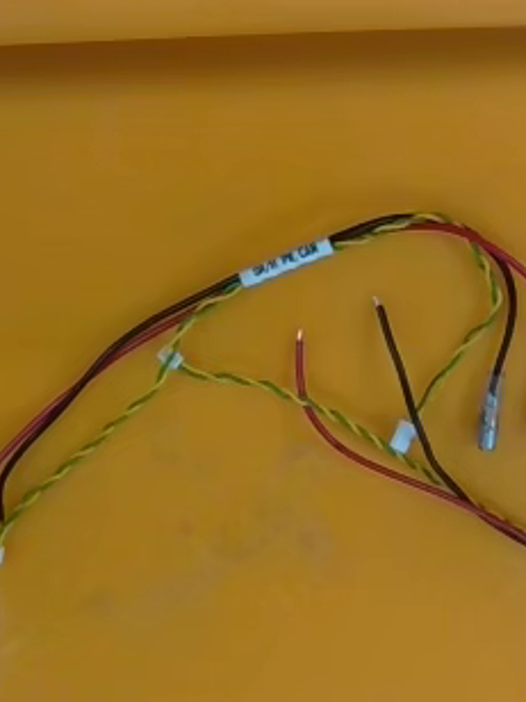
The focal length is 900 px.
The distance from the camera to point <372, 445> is 0.245 meters.
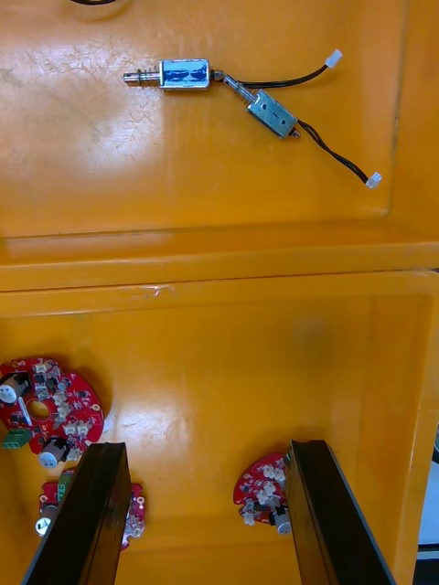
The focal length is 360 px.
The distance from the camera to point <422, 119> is 0.219 meters.
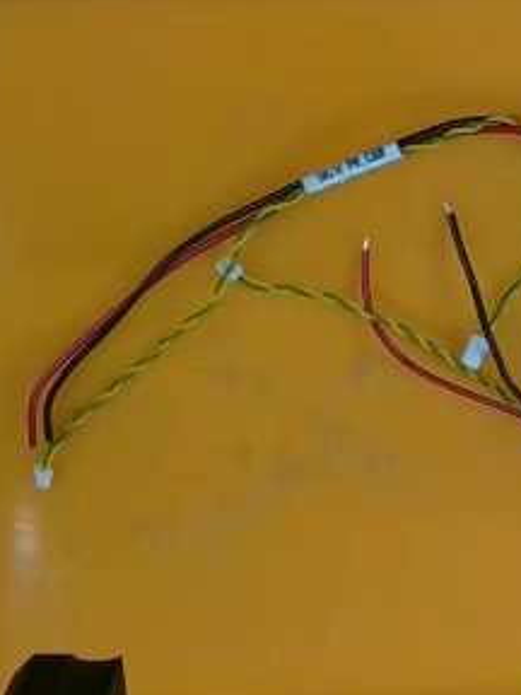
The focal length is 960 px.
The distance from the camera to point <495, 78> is 0.210 meters.
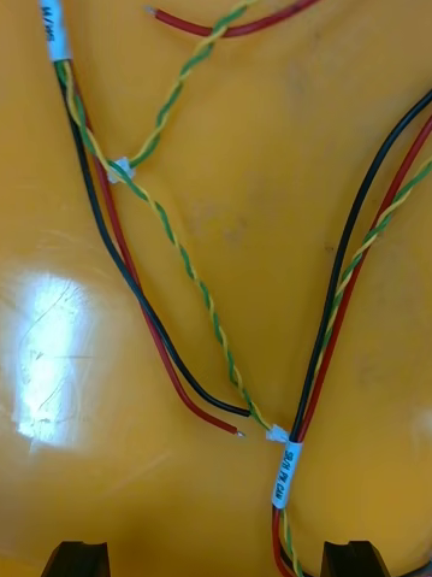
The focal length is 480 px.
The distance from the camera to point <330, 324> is 0.123 meters.
